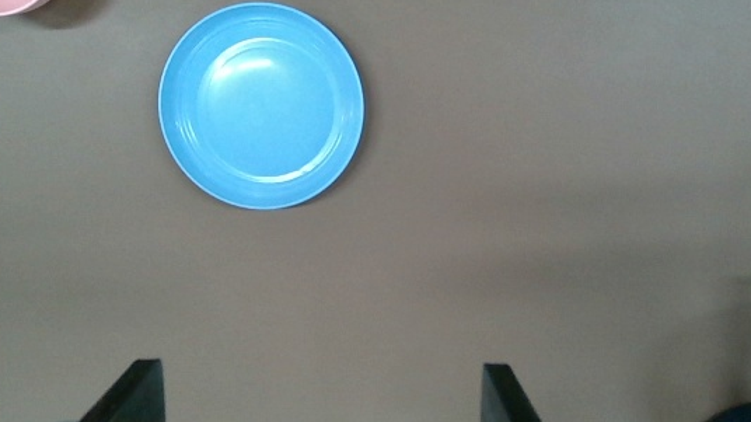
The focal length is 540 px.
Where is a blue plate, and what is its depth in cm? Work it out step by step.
Position in the image: (262, 104)
Edges: (262, 3), (262, 209)
Size in the image = 209 - 3 = 206 px
Real size ≈ 20.1 cm
Depth = focal length * real size / size in the image = 540 * 20.1 / 206 = 52.7 cm
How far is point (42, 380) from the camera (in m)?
0.602
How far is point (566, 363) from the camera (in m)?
0.592
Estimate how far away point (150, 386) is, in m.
0.141
